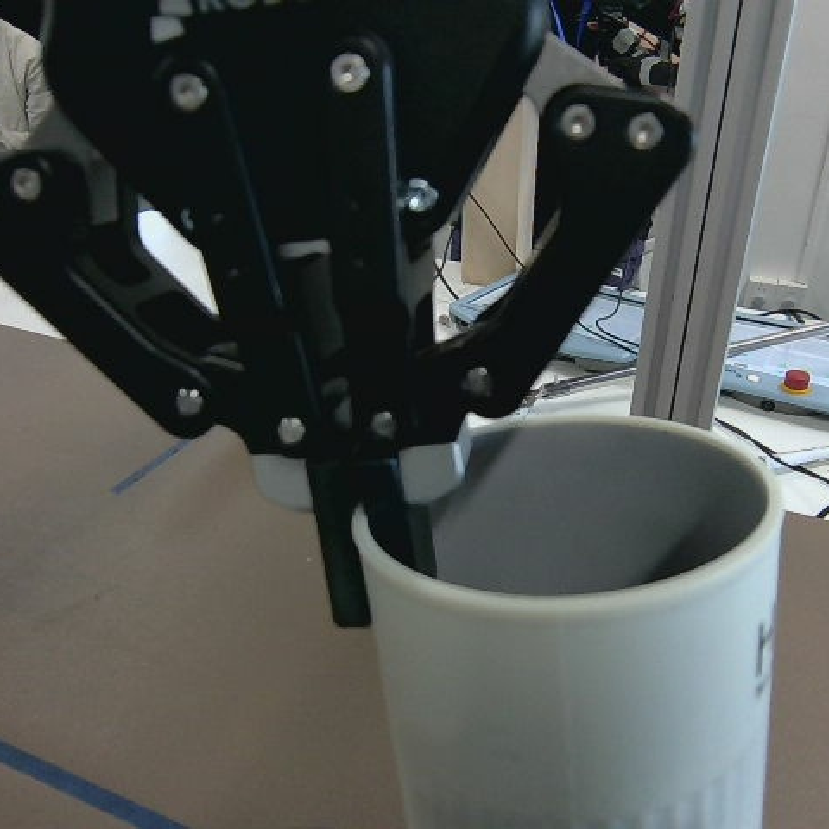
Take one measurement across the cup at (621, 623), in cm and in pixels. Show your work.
Actual size ≈ 8.2 cm
Edge pixels: (373, 623), (776, 623)
Size in the image = 776 − 373 = 403 px
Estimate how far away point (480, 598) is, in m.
0.142
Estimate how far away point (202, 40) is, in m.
0.136
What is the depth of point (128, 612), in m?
0.517
